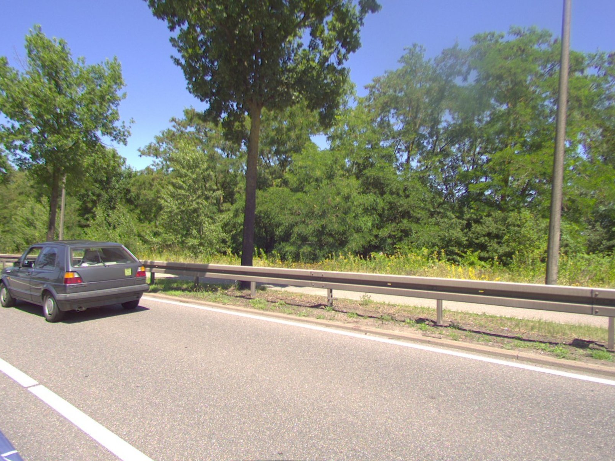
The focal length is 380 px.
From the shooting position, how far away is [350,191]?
18330 millimetres

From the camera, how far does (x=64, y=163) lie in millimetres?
15622

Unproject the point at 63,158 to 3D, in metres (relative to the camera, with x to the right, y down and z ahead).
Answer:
(-10.82, -3.13, 16.36)

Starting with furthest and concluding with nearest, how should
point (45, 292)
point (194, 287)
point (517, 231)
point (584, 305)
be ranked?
point (517, 231) > point (194, 287) > point (45, 292) > point (584, 305)

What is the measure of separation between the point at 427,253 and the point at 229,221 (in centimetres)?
1305

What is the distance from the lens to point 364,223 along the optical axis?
19.4m

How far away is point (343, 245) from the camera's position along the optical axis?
19777 mm

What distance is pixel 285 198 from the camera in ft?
60.9

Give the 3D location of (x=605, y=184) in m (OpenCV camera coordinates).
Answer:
(12.68, -1.89, 17.26)

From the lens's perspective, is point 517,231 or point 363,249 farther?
point 363,249

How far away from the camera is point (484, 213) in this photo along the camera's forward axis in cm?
1729

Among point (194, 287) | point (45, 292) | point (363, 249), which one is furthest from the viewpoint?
point (363, 249)

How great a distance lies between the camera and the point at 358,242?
18330 mm

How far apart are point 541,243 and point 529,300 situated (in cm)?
1034

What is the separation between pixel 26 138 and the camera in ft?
47.8

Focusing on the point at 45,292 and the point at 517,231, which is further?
the point at 517,231

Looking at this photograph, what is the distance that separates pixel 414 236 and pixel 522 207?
4.58 m

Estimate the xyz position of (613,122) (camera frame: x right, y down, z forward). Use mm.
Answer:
(13672, -4705, 18123)

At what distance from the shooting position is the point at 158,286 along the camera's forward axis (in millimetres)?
6123

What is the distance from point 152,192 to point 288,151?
1688cm

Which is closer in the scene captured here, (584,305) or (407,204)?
(584,305)

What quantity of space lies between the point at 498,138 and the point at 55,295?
2010 cm

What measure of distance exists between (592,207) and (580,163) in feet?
6.72
